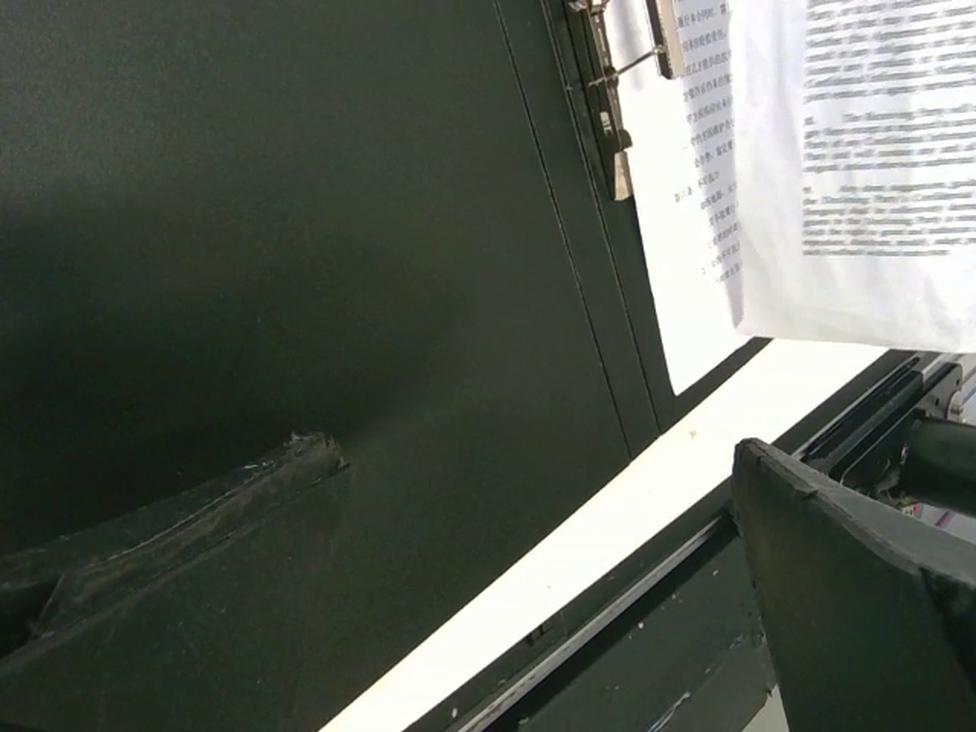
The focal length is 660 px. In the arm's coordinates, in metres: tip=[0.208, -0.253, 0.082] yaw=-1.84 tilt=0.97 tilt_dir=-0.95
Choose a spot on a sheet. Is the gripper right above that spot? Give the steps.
Sheet: at (972, 145)
Spot straight below the gripper: (387, 396)
Error right in the picture ≈ 0.175 m
Error up in the picture ≈ 0.081 m
Picture right, in the arm's axes = (cos(yaw), sin(yaw)) = (cos(-1.84), sin(-1.84)) = (-0.266, -0.964)
Picture up, in the arm's axes = (-sin(yaw), cos(yaw)) = (0.964, -0.266)
Move = error right * picture right + error up * picture up = 0.175 * (-0.266, -0.964) + 0.081 * (0.964, -0.266) = (0.032, -0.190) m
Target = tip + move = (0.208, -0.253) + (0.032, -0.190) = (0.240, -0.443) m
Length of the move = sqrt(0.032^2 + (-0.190)^2) = 0.193 m
Lined up (within 0.02 m)? 0.193 >= 0.02, so no
